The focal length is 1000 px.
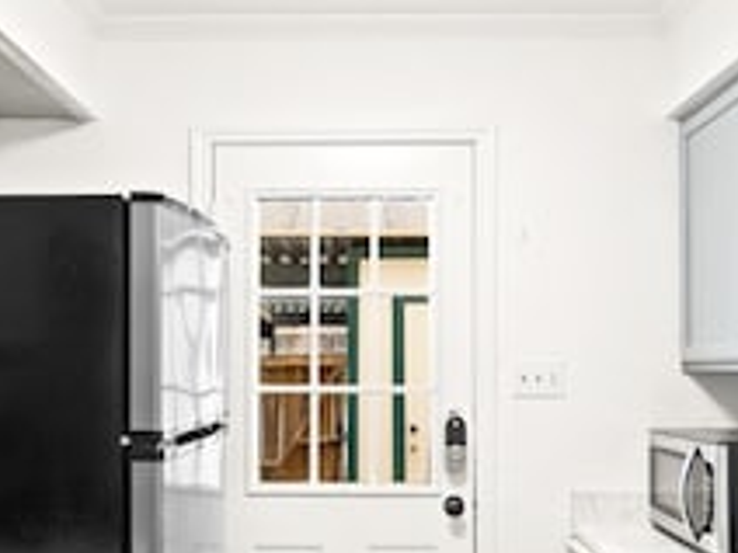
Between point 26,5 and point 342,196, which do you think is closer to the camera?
point 26,5

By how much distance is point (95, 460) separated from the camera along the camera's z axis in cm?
189

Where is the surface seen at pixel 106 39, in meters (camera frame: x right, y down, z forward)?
(-0.81, -0.71, 3.14)

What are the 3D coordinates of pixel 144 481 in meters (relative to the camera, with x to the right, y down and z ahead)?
(-0.43, 0.40, 1.90)

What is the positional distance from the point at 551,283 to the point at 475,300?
0.78 ft

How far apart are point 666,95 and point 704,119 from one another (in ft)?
0.75

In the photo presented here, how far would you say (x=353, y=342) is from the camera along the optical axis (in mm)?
3096

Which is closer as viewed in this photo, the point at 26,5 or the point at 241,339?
the point at 26,5

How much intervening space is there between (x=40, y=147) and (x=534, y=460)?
178 centimetres

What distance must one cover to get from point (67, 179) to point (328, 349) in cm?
95

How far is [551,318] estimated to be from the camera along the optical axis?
10.1 ft

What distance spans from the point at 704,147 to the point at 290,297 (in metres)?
1.28

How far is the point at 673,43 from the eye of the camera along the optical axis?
10.1ft

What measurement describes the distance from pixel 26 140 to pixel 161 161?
1.38 feet

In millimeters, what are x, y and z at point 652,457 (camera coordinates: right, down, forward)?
(837, 542, 2943)

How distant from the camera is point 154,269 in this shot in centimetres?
196

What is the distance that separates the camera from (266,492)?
303cm

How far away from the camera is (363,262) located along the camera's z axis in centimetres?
312

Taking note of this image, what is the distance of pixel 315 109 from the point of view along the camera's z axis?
10.3ft

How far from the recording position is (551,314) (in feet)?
10.1
